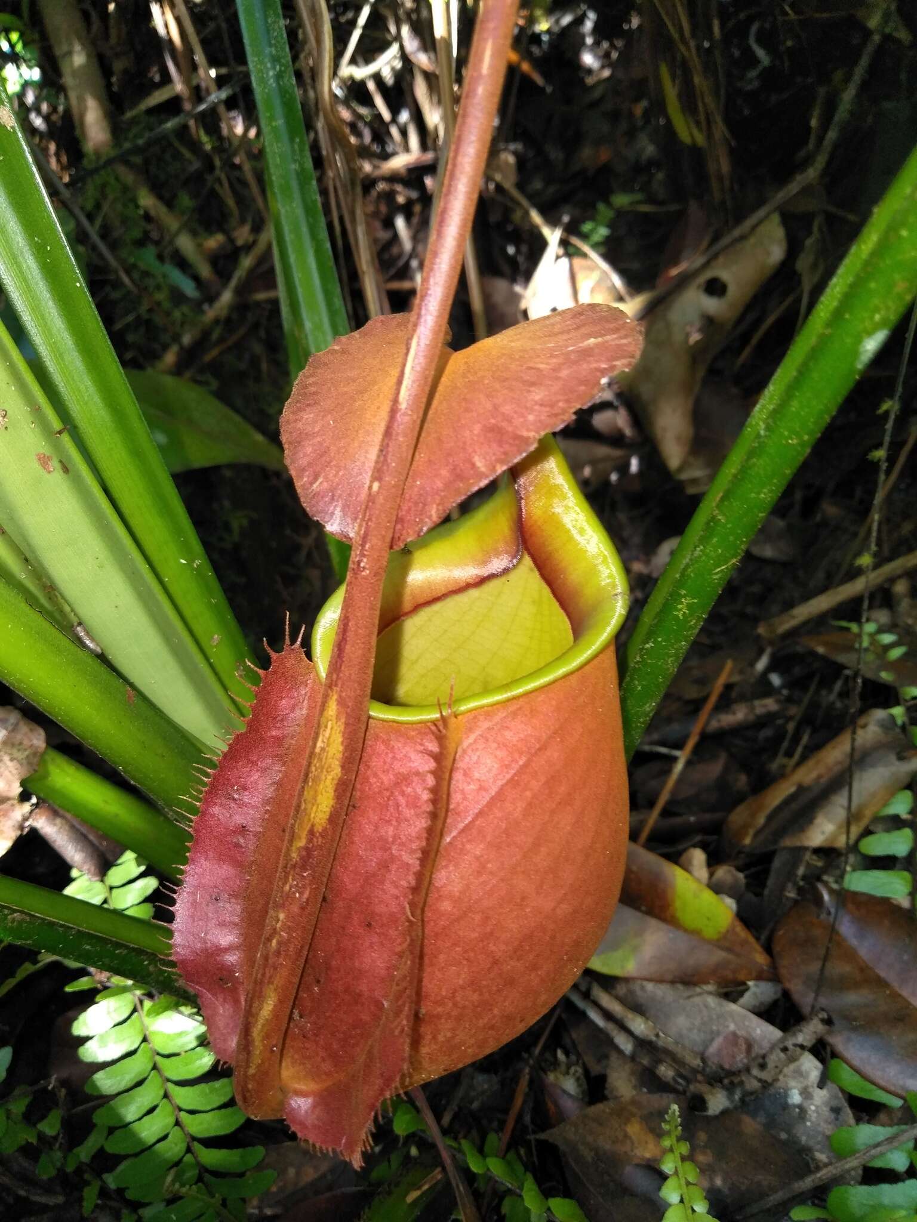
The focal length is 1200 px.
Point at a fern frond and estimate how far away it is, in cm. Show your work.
Location: (158, 1086)
Edges: (99, 881), (202, 1218)
Span in pixels = √((202 − 99)² + (1218 − 881)²) = 352 px
Real span ≈ 8.0 cm
Distance from the camera = focal length × real span ÷ span in pixels = 1200 × 8.0 ÷ 352 = 27.3 cm
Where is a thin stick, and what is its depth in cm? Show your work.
Location: (790, 187)
Edges: (639, 319), (893, 6)
Span in pixels = √((893 − 639)² + (319 − 6)²) = 403 px
Real span ≈ 11.5 cm
Distance from the camera = focal length × real span ÷ span in pixels = 1200 × 11.5 ÷ 403 = 34.2 cm
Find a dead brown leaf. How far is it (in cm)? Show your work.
Location: (696, 341)
Edges: (649, 434), (774, 214)
Span in pixels = √((774 − 649)² + (434 − 214)²) = 253 px
Real span ≈ 7.8 cm
Distance from the camera = focal length × real span ÷ span in pixels = 1200 × 7.8 ÷ 253 = 37.0 cm
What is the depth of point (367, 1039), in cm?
22.5
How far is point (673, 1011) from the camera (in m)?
0.30
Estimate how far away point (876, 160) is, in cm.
32.9
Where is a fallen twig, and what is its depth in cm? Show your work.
Location: (686, 750)
Edges: (640, 844), (730, 657)
Span in pixels = √((730 − 640)² + (844 − 657)²) = 208 px
Real span ≈ 5.8 cm
Distance from the camera = focal length × real span ÷ span in pixels = 1200 × 5.8 ÷ 208 = 33.5 cm
